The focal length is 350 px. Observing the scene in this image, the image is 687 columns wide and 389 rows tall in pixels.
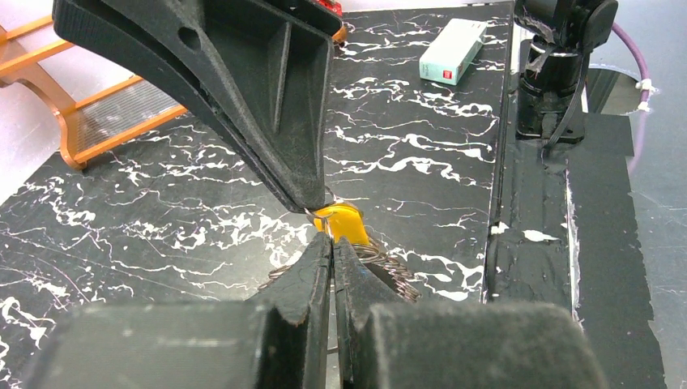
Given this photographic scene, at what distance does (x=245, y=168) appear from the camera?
475 mm

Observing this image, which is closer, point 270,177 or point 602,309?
point 270,177

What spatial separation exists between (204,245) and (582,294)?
38.5 centimetres

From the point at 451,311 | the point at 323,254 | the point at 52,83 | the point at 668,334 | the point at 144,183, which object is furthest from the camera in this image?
the point at 52,83

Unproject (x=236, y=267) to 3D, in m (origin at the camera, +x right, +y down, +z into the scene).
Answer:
(-0.111, 0.076, 0.385)

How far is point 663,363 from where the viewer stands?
257 millimetres

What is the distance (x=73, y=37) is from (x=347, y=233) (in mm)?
135

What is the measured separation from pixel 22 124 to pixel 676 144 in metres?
0.91

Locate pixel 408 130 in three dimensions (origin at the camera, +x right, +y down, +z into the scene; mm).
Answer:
(93, -89, 457)

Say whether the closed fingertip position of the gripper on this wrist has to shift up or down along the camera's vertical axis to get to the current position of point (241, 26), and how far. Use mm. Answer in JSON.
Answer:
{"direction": "up", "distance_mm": 89}

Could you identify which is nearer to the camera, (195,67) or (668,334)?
(195,67)

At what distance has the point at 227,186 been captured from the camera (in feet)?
1.51

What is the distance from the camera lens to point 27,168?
58.1 cm

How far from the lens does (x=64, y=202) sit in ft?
1.68

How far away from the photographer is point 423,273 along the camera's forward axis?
1.107 ft

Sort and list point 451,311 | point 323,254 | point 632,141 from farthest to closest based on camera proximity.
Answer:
point 632,141
point 323,254
point 451,311

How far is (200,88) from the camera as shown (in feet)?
0.46

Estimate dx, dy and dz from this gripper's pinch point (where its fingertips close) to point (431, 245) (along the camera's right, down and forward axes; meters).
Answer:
(0.097, 0.030, 0.204)

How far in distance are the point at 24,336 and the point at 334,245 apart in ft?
1.50

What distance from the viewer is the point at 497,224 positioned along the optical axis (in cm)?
35.6

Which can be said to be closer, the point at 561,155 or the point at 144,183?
the point at 561,155

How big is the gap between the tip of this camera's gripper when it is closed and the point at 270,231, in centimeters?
26.6

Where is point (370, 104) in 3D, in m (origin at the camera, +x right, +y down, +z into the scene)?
(0.048, -0.134, 0.503)

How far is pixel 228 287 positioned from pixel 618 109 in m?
0.49

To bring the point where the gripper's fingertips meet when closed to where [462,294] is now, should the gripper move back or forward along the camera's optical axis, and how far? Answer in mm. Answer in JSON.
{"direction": "forward", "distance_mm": 168}

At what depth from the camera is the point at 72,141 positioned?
0.56m

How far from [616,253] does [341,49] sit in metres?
0.49
